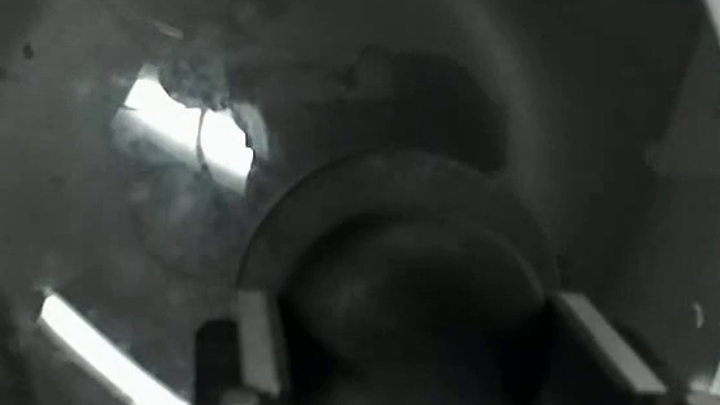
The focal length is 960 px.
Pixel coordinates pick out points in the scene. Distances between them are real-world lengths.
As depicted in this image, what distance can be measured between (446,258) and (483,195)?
0.015 metres

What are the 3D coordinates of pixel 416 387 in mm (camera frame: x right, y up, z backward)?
(10, -33, -170)

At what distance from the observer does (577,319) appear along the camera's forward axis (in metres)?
0.160

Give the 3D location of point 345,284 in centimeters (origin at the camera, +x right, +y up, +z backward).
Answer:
(-0.3, -1.4, -16.9)

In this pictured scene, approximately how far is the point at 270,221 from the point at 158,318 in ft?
0.208

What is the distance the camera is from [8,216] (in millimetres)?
231

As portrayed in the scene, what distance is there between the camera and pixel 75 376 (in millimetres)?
231

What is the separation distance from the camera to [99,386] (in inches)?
9.04

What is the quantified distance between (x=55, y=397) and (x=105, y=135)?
67 millimetres

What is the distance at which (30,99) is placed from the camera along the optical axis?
0.762 feet

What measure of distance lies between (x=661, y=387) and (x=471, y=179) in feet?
0.180

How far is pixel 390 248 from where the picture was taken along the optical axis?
6.68 inches

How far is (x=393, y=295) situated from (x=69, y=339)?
0.102 metres

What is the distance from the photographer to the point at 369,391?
17.0 centimetres

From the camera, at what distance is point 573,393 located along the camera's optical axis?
0.510ft

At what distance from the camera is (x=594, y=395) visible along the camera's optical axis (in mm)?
148

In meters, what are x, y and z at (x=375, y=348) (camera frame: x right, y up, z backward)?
(0.002, -0.026, -0.169)
